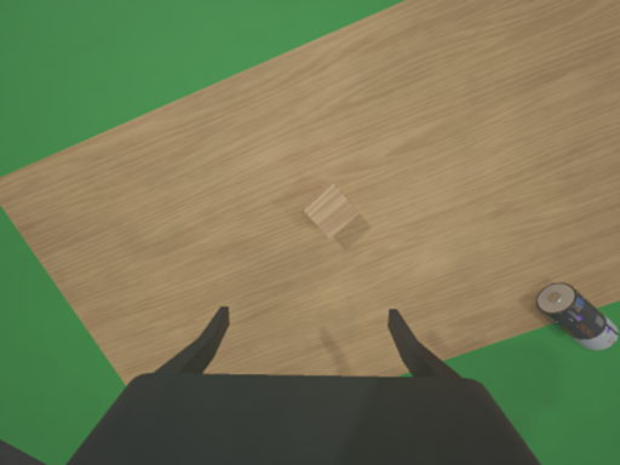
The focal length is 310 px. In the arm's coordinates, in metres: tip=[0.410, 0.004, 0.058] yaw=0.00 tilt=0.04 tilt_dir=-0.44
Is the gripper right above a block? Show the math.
Block: pixel (329, 208)
Going straight down, the gripper lands at: (305, 246)
Gap right in the picture ≈ 0.017 m
Gap up in the picture ≈ 0.041 m
Picture right, in the arm's axes = (cos(yaw), sin(yaw)) = (cos(0.00), sin(0.00)) = (1.000, 0.000)
Picture up, in the arm's axes = (-sin(yaw), cos(yaw)) = (0.000, 1.000)
Move = gap right × picture right + gap up × picture up = 0.017 × (1.000, 0.000) + 0.041 × (0.000, 1.000) = (0.017, 0.041) m
Goal = tip + move = (0.410, 0.004) + (0.017, 0.041) = (0.427, 0.045) m
Length of the move = √(0.017² + 0.041²) = 0.044 m
Lined up (within 0.02 m)? 0.044 ≥ 0.02, so no
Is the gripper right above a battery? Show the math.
Battery: pixel (577, 316)
Going straight down, the gripper lands at: (305, 246)
Gap right in the picture ≈ 0.232 m
Gap up in the picture ≈ -0.051 m
Picture right, in the arm's axes = (cos(yaw), sin(yaw)) = (cos(0.00), sin(0.00)) = (1.000, 0.000)
Picture up, in the arm's axes = (-sin(yaw), cos(yaw)) = (0.000, 1.000)
Move = gap right × picture right + gap up × picture up = 0.232 × (1.000, 0.000) + (-0.051) × (0.000, 1.000) = (0.232, -0.051) m
Goal = tip + move = (0.410, 0.004) + (0.232, -0.051) = (0.642, -0.047) m
Length of the move = √(0.232² + (-0.051)²) = 0.238 m
Lined up (within 0.02 m)? 0.238 ≥ 0.02, so no
